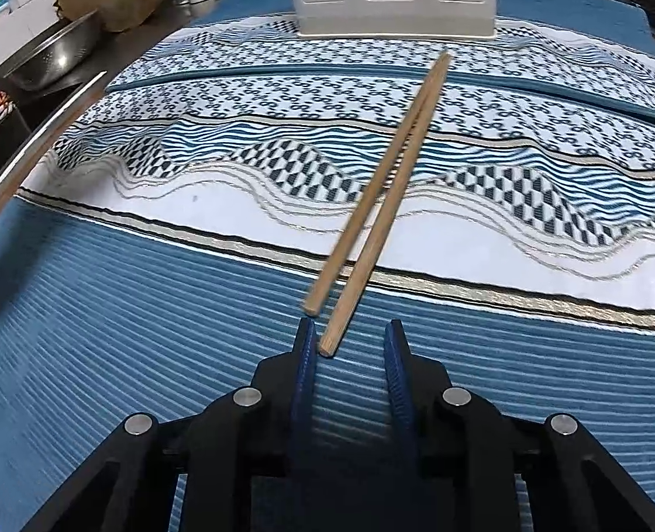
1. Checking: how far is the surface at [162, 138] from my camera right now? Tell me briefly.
That's 232 millimeters.
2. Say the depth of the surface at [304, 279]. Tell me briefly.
152 millimeters, roughly.
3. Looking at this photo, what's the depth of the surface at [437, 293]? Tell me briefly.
Somewhere near 138 millimeters.
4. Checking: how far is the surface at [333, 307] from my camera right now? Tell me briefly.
About 143 millimeters from the camera.
